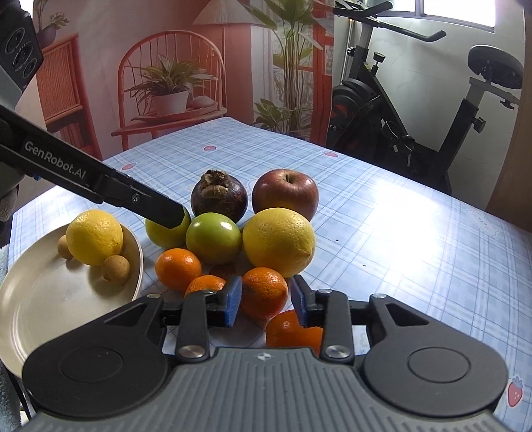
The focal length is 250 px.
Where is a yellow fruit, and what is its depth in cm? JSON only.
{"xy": [278, 237], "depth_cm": 18.0}
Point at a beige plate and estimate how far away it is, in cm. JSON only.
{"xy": [63, 305], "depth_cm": 16.9}
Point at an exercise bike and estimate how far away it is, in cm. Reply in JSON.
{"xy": [366, 128], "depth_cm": 100.9}
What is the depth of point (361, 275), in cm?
20.7
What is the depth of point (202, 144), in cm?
47.3
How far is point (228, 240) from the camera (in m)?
0.20
